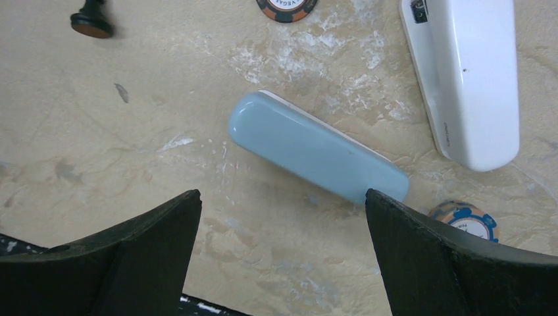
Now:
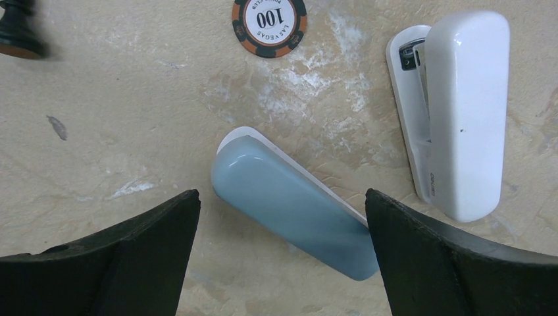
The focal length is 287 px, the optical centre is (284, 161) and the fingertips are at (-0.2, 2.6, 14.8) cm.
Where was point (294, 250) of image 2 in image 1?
[315, 201]
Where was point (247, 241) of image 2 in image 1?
[272, 192]
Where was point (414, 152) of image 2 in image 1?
[430, 106]
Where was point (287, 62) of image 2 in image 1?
[304, 25]
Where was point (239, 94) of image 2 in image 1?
[262, 57]
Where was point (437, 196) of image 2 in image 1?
[452, 146]
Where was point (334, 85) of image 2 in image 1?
[349, 44]
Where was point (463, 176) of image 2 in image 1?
[471, 120]
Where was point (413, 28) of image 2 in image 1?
out of view
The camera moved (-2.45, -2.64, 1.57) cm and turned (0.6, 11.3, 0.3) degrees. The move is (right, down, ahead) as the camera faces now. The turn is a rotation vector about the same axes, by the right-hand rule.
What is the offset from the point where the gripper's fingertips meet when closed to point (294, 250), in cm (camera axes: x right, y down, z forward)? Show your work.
Match in image 1: (315, 201)
Lens distortion: small
Corrected for the turn = (315, 201) rotated by (-0.6, -11.3, -0.3) degrees = (258, 204)
Parallax in y = 204 - 250 = -46 px
Pixels from centre = 204 - 161 = 43 px
Depth = (focal length * move down - pixels from centre * move ahead) / parallax = (287 * (-2.64) - 43 * 1.57) / (-46) = (-757.68 - 67.51) / (-46) = -825.19 / (-46) = 17.9 cm
Right of the camera = (x - centre x) * depth / focal length = (294 - 284) * 17.9 / 287 = 0.6 cm
Down from the camera = (y - centre y) * depth / focal length = (250 - 161) * 17.9 / 287 = 5.6 cm
From the fingertips = (right, down, depth) - fingertips = (0.6, 5.6, 17.9) - (-0.2, 2.6, 14.8) = (0.8, 3.0, 3.1) cm
Between the fingers? no
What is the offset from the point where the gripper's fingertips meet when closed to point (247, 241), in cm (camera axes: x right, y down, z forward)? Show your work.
Match in image 1: (272, 192)
Lens distortion: small
Corrected for the turn = (272, 192) rotated by (-0.6, -11.3, -0.3) degrees = (214, 196)
Parallax in y = 196 - 241 = -45 px
Pixels from centre = 196 - 161 = 35 px
Depth = (focal length * move down - pixels from centre * move ahead) / parallax = (287 * (-2.64) - 35 * 1.57) / (-45) = (-757.68 - 54.95) / (-45) = -812.63 / (-45) = 18.1 cm
Right of the camera = (x - centre x) * depth / focal length = (247 - 284) * 18.1 / 287 = -2.3 cm
Down from the camera = (y - centre y) * depth / focal length = (241 - 161) * 18.1 / 287 = 5.0 cm
From the fingertips = (right, down, depth) - fingertips = (-2.3, 5.0, 18.1) - (-0.2, 2.6, 14.8) = (-2.1, 2.4, 3.3) cm
Between the fingers? no
